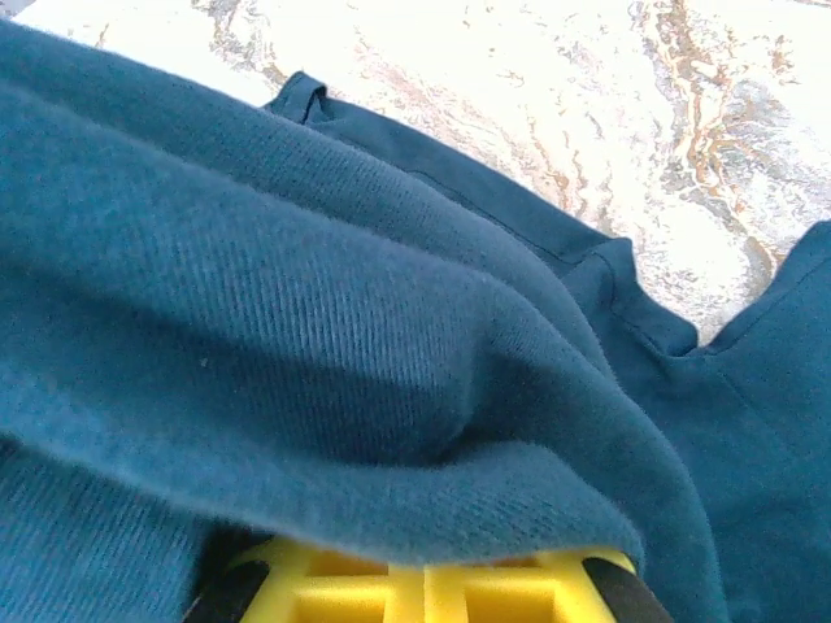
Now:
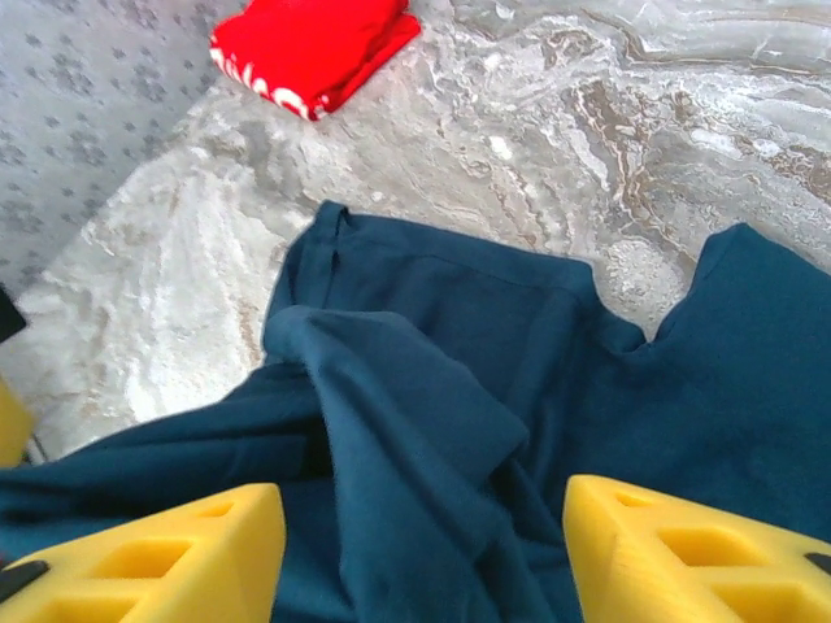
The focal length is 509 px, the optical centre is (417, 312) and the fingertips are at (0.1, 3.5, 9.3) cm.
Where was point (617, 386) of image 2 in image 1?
[648, 395]
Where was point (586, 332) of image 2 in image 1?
[612, 318]
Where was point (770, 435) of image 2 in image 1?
out of view
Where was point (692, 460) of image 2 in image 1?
[752, 510]
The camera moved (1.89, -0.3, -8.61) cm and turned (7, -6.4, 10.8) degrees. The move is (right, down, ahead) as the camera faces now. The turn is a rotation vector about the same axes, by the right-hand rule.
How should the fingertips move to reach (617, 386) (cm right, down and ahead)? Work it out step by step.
Match in image 1: (648, 395)
Lens distortion: small
With the camera's turn undone = (648, 395) rotated by (-7, 6.4, -10.8) degrees = (746, 413)
Shift in x = 746 − 617 = 129 px
Pixels from centre = 746 − 417 = 329 px
Depth = (focal length × move right − pixels from centre × move ahead) / shift = (509 × 1.89 − 329 × (-8.61)) / 129 = (962.01 − (-2832.69)) / 129 = 3794.7 / 129 = 29.4 cm
Right of the camera = (x − centre x) × depth / focal length = (617 − 417) × 29.4 / 509 = 11.6 cm
Down from the camera = (y − centre y) × depth / focal length = (386 − 312) × 29.4 / 509 = 4.3 cm
Offset = (right, down, depth) − fingertips = (11.6, 4.3, 29.4) − (0.1, 3.5, 9.3) = (11.5, 0.8, 20.1) cm
Between the fingers? no
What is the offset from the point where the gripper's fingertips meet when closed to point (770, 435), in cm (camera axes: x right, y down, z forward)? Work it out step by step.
Match in image 1: out of view, so can't triangulate
Estimated depth ≈ 24.6 cm
Right of the camera ≈ 17.3 cm
Down from the camera ≈ 6.1 cm
Offset = (right, down, depth) − fingertips = (17.3, 6.1, 24.6) − (0.1, 3.5, 9.3) = (17.2, 2.6, 15.3) cm
Between the fingers? no
